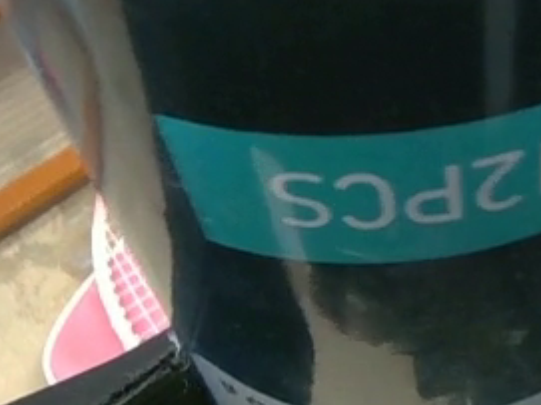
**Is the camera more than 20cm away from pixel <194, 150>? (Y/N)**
N

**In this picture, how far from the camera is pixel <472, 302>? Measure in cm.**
Close to 7.5cm.

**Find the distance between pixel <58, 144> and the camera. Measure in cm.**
The depth is 57.9cm.

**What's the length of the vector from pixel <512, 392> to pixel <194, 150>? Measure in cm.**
Somewhere around 4.2cm.

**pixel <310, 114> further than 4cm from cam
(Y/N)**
Y

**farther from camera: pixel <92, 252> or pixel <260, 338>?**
Pixel <92, 252>, by depth.

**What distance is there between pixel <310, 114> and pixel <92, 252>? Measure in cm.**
About 42.7cm apart.

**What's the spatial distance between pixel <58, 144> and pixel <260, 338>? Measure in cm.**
51.1cm

